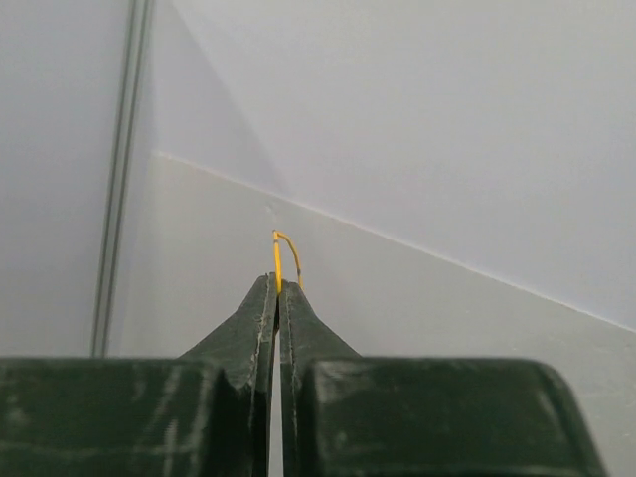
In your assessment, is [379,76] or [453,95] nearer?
[453,95]

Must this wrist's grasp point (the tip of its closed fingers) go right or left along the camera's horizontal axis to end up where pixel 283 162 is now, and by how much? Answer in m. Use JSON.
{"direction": "left", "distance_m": 0.043}

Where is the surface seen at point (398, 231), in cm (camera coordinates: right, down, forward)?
(11.5, -1.1, 63.0)

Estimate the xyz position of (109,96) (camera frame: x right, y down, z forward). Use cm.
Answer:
(-40.0, -27.2, 79.4)

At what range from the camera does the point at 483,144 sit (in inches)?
22.21

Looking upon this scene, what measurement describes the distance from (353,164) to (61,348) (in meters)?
0.727

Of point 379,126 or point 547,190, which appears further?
point 379,126

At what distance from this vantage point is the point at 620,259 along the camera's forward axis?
51.1cm

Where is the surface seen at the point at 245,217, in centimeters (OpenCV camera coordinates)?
(-12.8, -3.8, 74.8)

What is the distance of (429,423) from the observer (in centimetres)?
3.2

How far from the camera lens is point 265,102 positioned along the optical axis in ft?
2.321

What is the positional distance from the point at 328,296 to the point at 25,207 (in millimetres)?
553

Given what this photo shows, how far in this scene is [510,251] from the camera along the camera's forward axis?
22.24 inches

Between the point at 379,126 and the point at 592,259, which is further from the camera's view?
the point at 379,126

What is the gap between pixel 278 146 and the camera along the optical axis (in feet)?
2.310

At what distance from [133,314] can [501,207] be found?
0.753 m

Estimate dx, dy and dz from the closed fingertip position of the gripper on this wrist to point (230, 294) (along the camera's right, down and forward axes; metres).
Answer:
(-0.149, 0.086, 0.634)

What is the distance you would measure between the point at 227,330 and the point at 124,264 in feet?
2.983

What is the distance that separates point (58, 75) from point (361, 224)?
0.570 meters

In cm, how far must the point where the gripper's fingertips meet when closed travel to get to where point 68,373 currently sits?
11.7

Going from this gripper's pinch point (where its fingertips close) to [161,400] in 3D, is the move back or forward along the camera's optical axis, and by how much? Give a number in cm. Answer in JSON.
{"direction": "back", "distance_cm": 11.7}

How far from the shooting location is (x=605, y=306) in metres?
0.524

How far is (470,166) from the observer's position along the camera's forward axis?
57.5cm

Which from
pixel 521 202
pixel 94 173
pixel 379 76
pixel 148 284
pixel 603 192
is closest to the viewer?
pixel 603 192

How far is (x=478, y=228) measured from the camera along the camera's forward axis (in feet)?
1.904

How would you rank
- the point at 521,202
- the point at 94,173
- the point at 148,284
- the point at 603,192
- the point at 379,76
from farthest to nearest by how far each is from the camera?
1. the point at 148,284
2. the point at 94,173
3. the point at 379,76
4. the point at 521,202
5. the point at 603,192

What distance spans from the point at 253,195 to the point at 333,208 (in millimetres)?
151
